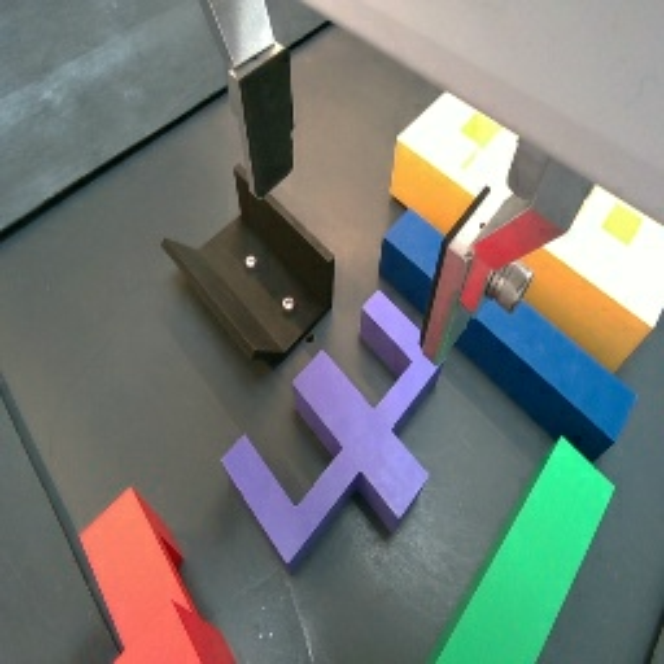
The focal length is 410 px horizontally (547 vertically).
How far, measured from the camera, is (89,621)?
24.4 cm

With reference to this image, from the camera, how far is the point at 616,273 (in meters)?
0.30

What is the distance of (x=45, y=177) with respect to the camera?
402 millimetres

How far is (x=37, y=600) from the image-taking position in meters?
0.24

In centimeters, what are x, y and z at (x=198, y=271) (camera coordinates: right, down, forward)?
(-10.5, -3.8, 33.6)

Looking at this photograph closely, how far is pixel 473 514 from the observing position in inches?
11.04

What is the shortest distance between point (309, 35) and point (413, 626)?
0.55m

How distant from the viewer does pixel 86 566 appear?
0.868 ft

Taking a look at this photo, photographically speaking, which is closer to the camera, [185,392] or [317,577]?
[317,577]

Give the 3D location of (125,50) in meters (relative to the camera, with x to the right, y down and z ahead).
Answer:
(-0.215, -0.228, 0.433)

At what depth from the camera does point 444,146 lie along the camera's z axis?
36.7 centimetres

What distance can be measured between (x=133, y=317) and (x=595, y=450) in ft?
1.21

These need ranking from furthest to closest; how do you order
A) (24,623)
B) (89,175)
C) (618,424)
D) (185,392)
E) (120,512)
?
(89,175) > (185,392) > (618,424) > (24,623) > (120,512)

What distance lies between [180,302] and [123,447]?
0.10m

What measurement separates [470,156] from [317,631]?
31.2cm

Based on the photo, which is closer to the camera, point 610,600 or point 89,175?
point 610,600

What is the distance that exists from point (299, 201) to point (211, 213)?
0.293 ft

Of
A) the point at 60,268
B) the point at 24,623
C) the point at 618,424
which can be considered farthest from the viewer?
the point at 60,268

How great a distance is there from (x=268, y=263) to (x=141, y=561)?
21.9 centimetres

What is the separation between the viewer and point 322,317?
1.153 feet

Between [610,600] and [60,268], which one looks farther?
[60,268]

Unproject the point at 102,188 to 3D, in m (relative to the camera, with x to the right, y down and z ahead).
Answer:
(-0.234, -0.113, 0.422)

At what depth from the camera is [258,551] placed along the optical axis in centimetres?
27.0
